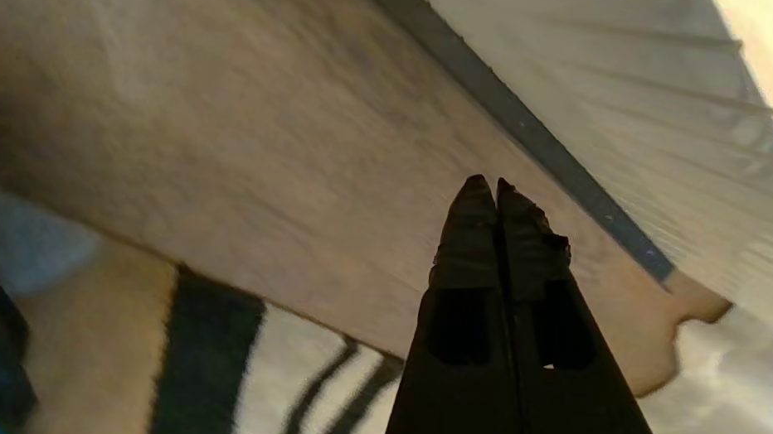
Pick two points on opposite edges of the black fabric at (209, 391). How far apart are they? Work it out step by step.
Actual size ≈ 7.9 cm
Opposite edges: (159, 380), (237, 398)
Apparent size = √((237 − 159)² + (398 − 380)²) = 80 px
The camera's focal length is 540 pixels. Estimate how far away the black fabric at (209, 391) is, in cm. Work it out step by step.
Distance from the camera = focal length × actual size ÷ apparent size = 540 × 7.9 ÷ 80 = 53.3 cm
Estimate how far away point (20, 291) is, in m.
0.439
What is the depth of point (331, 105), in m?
0.497
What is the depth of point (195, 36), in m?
0.428
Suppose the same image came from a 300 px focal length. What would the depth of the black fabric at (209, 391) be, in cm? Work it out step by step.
Distance from the camera = focal length × actual size ÷ apparent size = 300 × 7.9 ÷ 80 = 29.6 cm
